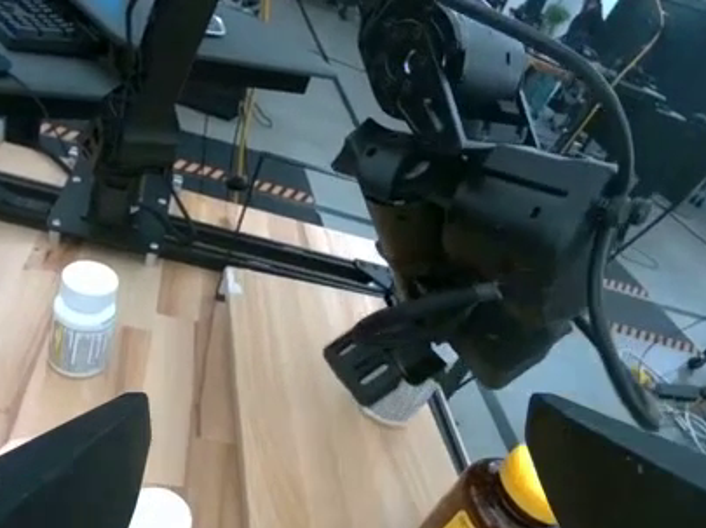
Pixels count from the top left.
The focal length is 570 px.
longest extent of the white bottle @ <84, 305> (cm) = 10.3
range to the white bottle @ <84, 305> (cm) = 45.1
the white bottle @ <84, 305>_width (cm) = 4.7
